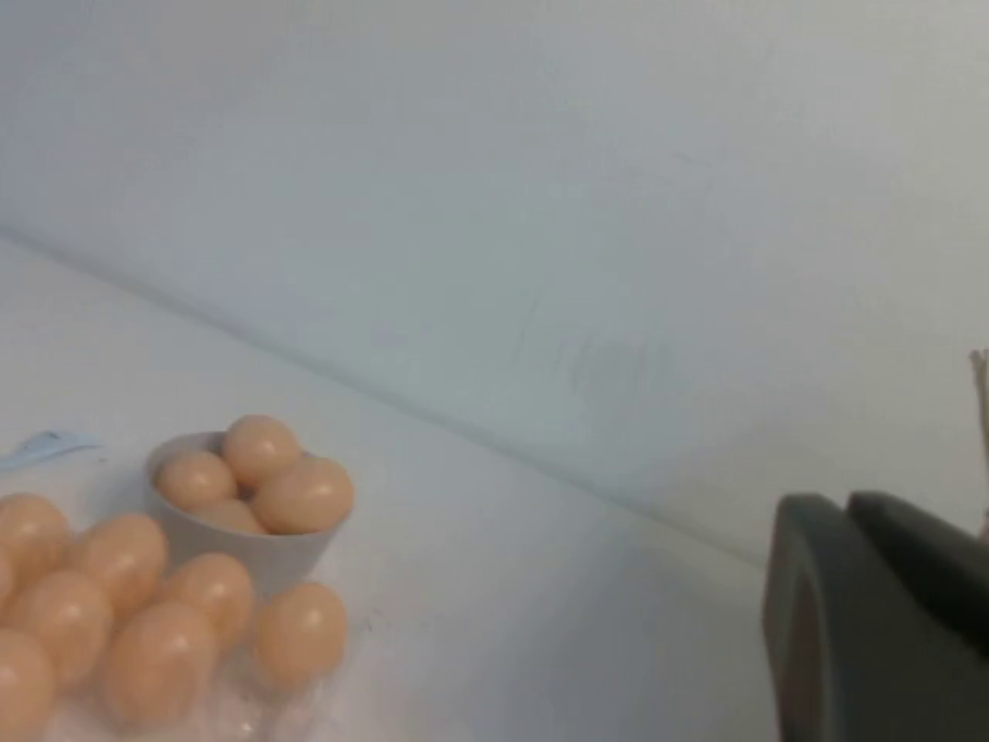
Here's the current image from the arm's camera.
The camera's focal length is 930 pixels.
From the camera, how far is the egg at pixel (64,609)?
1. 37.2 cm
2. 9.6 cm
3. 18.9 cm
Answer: 1.
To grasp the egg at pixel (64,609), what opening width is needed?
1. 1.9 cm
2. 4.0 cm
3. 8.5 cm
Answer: 2.
